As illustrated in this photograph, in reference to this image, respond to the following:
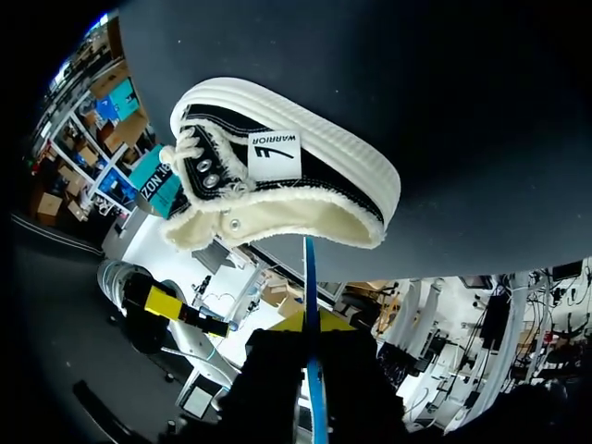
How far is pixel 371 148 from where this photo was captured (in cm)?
12.7

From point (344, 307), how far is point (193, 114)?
260.3 centimetres

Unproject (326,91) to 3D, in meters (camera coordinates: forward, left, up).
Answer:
(0.105, -0.012, 0.098)

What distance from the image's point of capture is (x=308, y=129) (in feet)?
0.40

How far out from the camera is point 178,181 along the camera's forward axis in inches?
16.24

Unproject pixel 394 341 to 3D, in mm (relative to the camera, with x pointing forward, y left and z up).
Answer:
(1435, -770, -950)

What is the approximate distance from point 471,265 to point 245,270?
3.16m

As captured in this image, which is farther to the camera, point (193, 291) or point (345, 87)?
point (193, 291)

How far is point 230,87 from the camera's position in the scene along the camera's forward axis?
0.397 ft

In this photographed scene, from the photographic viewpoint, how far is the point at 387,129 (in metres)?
0.11

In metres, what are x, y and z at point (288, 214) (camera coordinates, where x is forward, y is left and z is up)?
(0.179, 0.019, 0.020)

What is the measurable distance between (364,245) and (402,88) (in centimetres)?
12.0

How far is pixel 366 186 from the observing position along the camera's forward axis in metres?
0.12

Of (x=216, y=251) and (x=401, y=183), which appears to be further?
(x=216, y=251)

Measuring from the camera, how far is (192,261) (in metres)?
2.93

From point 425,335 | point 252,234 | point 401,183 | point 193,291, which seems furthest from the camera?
point 193,291

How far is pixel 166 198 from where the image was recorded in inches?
15.51

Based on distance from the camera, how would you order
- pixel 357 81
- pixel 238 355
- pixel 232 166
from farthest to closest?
pixel 238 355, pixel 232 166, pixel 357 81

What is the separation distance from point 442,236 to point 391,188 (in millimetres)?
77

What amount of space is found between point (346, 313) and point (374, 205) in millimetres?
2570

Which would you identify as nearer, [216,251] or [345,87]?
[345,87]

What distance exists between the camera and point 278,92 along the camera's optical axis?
4.87 inches
